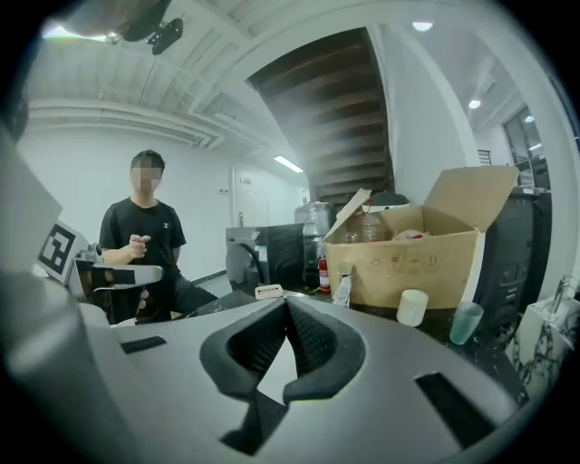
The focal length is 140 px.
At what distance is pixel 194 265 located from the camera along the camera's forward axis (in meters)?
1.79

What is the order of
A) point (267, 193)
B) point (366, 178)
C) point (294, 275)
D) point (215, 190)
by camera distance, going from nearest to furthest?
point (294, 275) < point (366, 178) < point (215, 190) < point (267, 193)

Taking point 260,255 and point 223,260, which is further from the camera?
point 223,260

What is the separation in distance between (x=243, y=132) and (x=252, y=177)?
3.734ft

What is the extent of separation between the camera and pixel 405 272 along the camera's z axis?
33.7 cm

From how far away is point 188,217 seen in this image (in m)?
1.76

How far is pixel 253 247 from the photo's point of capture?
1.00 meters

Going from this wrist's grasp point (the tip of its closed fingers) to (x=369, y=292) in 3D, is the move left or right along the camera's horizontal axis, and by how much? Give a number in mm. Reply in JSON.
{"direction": "right", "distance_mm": 300}

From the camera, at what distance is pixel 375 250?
384mm

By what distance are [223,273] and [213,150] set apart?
2.18 m

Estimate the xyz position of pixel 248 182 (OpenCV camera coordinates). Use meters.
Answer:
(-0.835, -0.973, 2.802)

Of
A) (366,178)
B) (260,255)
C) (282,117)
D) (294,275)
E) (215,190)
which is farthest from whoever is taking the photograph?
(215,190)

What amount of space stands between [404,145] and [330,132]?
2.888 feet

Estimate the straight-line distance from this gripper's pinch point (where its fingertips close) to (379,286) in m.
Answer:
0.46

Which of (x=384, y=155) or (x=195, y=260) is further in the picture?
(x=195, y=260)

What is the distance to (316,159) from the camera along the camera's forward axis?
190.8 centimetres

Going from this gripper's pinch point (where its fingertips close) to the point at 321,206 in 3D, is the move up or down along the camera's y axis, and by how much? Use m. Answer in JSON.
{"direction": "up", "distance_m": 0.319}

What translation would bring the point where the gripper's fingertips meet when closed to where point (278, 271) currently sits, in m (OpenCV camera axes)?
(-0.063, 0.287, 0.927)

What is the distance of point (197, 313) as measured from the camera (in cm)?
42.1

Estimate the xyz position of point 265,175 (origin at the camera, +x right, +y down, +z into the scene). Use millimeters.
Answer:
(-543, -1318, 3284)

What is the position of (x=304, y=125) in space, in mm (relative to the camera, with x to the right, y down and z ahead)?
(208, -1292, 1484)

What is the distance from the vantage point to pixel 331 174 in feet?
6.98

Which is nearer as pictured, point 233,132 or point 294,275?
point 294,275

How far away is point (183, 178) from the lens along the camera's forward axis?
5.502 ft

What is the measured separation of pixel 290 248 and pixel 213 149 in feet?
7.43

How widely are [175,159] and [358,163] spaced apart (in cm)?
264.5

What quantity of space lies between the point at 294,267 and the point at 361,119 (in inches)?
70.87
